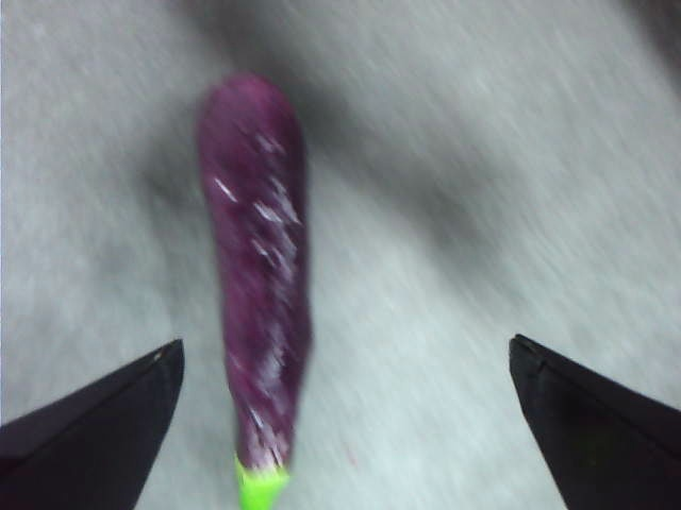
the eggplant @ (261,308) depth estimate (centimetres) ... 18
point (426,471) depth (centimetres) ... 21
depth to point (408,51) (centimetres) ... 21
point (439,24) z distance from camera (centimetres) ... 21
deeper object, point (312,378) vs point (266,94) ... point (312,378)
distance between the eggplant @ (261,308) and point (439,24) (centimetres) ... 14
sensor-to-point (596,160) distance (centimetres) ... 20
